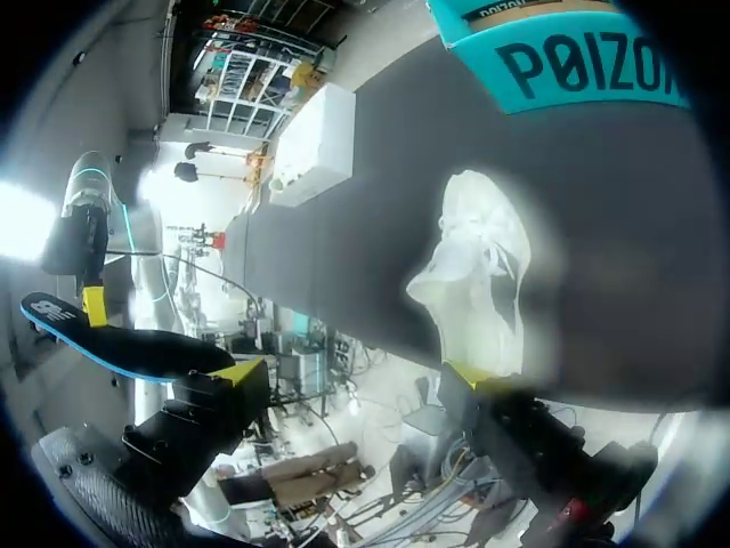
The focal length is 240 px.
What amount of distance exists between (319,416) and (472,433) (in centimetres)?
264.4

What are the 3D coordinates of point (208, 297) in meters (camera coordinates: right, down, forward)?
(-2.694, 0.368, 3.738)

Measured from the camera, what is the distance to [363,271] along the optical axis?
0.526 meters

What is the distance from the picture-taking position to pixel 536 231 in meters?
0.239

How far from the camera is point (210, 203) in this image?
12.659 feet

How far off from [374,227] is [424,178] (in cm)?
15.4

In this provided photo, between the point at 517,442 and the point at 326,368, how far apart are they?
2149mm

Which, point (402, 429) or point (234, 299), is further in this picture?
point (234, 299)

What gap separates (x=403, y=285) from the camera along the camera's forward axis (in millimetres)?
431

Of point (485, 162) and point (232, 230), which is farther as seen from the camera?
point (232, 230)

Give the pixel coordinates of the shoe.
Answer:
[479, 268]

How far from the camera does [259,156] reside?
4349 millimetres

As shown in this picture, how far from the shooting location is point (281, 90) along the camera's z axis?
2911mm

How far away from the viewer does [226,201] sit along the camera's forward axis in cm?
405.4

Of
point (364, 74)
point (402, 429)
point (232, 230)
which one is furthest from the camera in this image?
point (232, 230)

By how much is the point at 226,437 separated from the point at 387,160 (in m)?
0.511

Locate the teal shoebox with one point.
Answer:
(570, 58)

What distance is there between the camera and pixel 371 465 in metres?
1.620

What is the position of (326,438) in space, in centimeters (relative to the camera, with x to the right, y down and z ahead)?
(-34.6, 179.6, 222.7)
